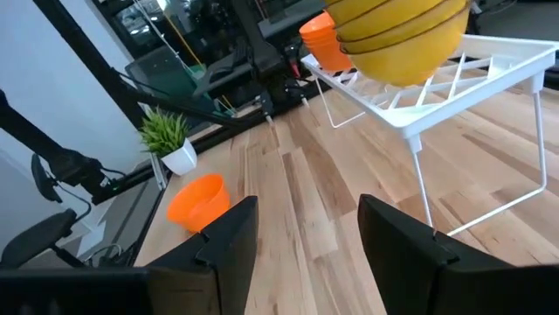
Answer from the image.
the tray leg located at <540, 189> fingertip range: 31.2 centimetres
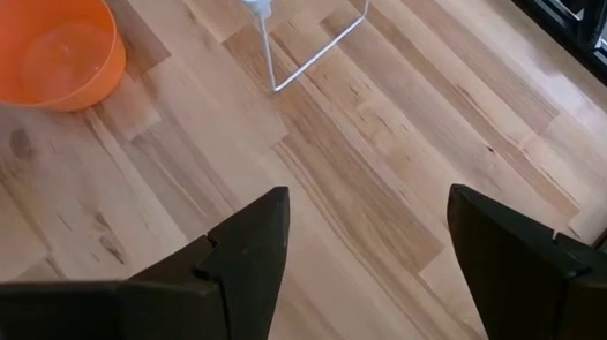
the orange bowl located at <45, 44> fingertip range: 40.1 centimetres
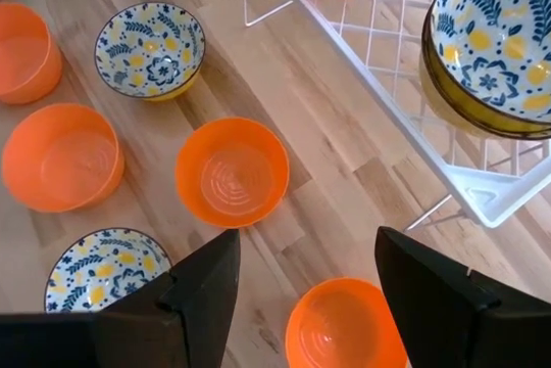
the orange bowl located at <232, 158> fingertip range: 29.9 centimetres
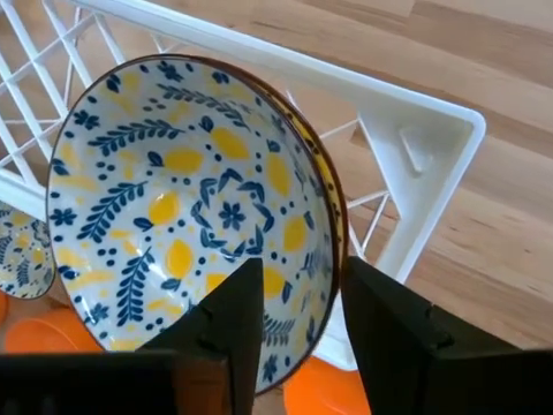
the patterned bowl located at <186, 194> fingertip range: 8.6 centimetres
